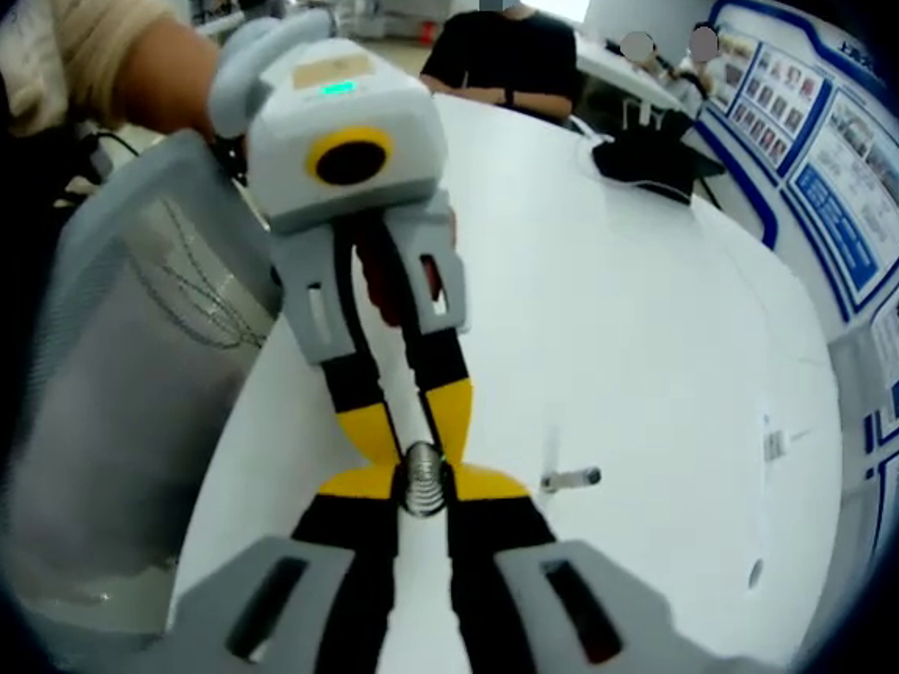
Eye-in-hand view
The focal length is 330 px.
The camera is 22.9 centimetres above the table.
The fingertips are 9.1 centimetres off the table.
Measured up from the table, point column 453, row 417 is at 8.8 centimetres.
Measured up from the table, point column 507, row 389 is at 0.0 centimetres.
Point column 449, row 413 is 8.9 centimetres above the table.
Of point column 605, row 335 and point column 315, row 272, point column 605, row 335 is lower.
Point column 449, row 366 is 9.8 centimetres above the table.
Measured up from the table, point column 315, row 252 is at 11.5 centimetres.
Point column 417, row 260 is 12.0 centimetres above the table.
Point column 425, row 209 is 13.0 centimetres above the table.
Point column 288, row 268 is 11.1 centimetres above the table.
